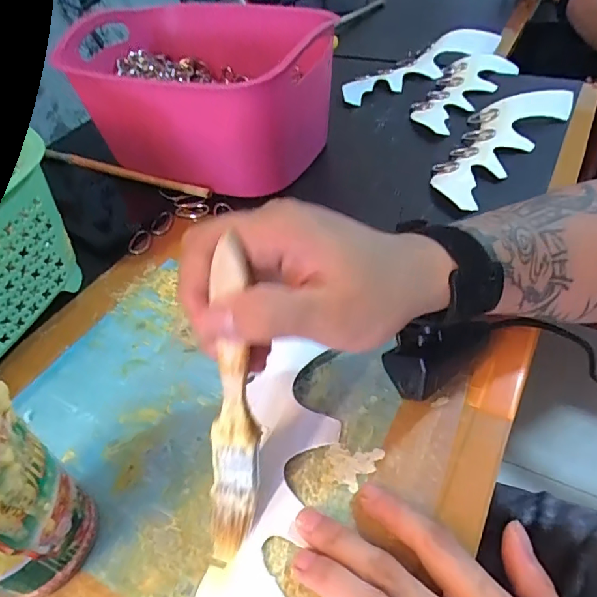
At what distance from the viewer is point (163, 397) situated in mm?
326

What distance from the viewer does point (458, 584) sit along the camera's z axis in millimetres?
221

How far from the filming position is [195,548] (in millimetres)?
258

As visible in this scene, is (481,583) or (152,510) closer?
(481,583)

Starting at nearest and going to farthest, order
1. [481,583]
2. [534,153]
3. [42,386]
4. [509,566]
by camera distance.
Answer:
1. [481,583]
2. [509,566]
3. [42,386]
4. [534,153]

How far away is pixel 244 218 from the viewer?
20.7cm

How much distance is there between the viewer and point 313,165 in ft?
1.72

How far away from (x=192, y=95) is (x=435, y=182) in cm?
24.1

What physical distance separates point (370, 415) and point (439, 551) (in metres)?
0.09

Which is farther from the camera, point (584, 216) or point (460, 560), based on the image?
point (584, 216)

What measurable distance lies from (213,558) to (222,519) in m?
0.02

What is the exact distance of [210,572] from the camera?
24.7 cm

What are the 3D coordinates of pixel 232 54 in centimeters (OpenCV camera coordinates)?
(-7.8, -29.0, 56.4)

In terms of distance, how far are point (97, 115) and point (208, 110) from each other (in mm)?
160

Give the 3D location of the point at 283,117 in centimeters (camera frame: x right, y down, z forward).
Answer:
(-1.3, -15.9, 41.7)

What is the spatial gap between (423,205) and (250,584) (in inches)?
14.28

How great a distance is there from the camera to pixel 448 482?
0.873ft

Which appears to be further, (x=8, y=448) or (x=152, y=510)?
(x=152, y=510)

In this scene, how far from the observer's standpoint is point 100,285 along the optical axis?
41.9 cm

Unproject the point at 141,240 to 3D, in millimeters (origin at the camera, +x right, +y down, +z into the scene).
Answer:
(-150, -56, 456)

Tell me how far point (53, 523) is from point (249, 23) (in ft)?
1.66

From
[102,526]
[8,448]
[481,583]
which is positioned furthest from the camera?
[102,526]

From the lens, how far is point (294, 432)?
293mm
